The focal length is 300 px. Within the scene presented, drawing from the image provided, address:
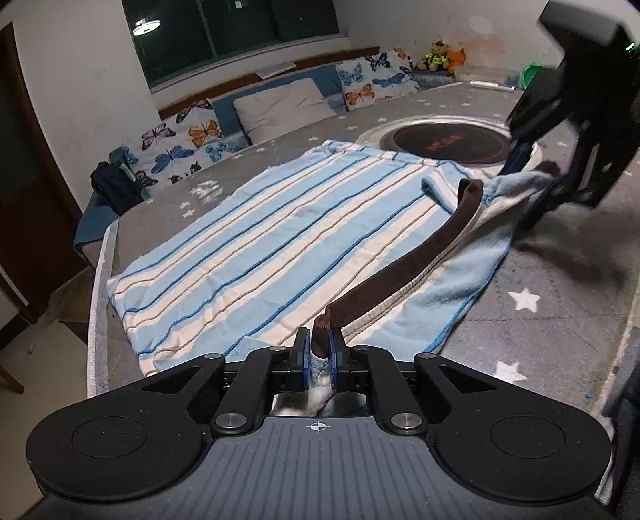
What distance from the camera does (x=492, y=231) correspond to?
22.6cm

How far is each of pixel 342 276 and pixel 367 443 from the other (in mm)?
191

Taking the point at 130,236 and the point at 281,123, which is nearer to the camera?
the point at 130,236

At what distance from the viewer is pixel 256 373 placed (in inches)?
3.29

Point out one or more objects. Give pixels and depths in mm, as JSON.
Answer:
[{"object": "striped garment", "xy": [279, 240], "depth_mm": 301}, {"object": "grey starred mat", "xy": [559, 288], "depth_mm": 192}]

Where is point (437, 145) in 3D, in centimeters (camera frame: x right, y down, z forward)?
(19.3, -19.4, 43.6)

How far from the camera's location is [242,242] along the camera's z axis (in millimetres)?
315

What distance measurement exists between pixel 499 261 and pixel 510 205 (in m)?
0.050

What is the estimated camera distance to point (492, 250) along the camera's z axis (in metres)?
0.220

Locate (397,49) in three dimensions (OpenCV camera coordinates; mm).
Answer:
(629, -1730, 1905)

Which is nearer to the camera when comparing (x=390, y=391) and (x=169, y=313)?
(x=390, y=391)

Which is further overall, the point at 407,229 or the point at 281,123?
the point at 281,123

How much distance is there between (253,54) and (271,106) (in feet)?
3.339

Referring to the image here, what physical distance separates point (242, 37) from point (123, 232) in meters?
2.729

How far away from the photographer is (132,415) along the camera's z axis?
0.056m

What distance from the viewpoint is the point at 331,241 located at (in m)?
0.280

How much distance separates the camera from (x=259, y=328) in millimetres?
220

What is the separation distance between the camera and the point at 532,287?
20.2 cm
